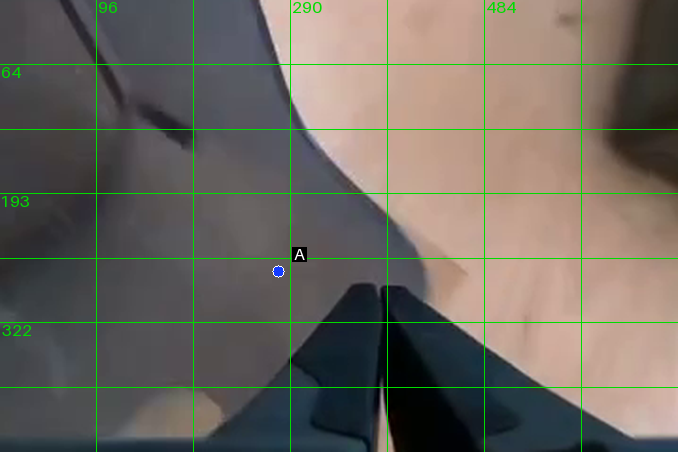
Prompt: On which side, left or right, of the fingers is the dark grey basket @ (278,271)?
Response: Left

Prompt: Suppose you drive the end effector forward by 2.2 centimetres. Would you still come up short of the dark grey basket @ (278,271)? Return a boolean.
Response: True

